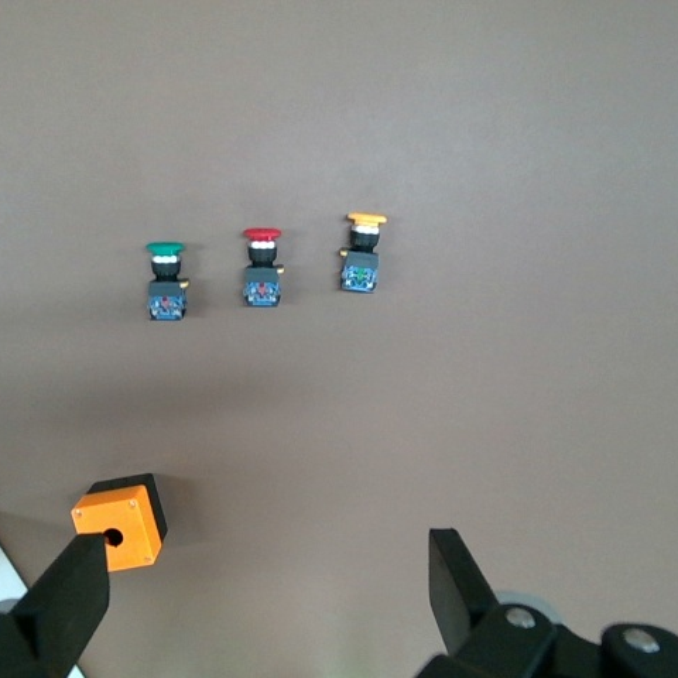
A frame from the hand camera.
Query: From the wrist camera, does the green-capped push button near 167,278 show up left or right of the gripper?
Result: Left
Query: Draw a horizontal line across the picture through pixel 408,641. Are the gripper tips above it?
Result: Yes
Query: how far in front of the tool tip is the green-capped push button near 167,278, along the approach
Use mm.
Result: 406mm
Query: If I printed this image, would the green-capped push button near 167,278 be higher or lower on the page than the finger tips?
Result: Higher
